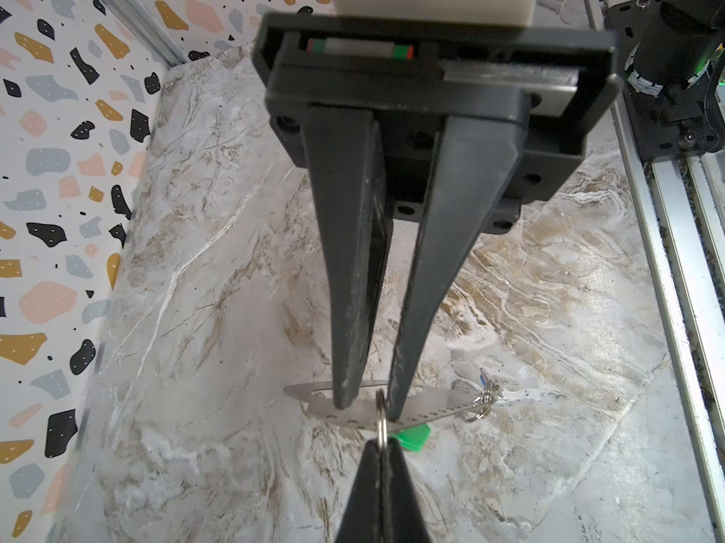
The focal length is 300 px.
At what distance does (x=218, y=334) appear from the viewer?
0.417 metres

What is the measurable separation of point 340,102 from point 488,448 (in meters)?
0.307

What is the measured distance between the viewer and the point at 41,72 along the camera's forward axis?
1.590ft

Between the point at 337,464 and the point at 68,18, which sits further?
the point at 68,18

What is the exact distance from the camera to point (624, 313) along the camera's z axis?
27.5 cm

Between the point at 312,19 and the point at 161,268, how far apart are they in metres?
0.498

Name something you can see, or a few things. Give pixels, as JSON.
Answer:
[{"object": "green key", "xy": [414, 435]}, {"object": "wire ring", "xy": [381, 417]}]

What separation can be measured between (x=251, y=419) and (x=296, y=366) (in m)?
0.078

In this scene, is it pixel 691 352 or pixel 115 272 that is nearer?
pixel 691 352

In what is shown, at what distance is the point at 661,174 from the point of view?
30.0cm

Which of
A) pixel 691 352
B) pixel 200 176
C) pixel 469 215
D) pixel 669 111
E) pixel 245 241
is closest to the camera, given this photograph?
pixel 469 215

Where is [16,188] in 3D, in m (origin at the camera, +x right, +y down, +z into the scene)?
(-0.467, -0.106, 0.445)

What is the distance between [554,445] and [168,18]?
88.7 cm

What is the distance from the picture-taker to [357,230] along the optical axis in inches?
3.28

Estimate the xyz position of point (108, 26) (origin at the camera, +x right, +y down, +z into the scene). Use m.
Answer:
(-0.446, -0.405, 0.583)

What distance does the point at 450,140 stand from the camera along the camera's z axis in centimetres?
7.7

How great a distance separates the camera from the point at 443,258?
7.9cm

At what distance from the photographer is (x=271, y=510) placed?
326 mm
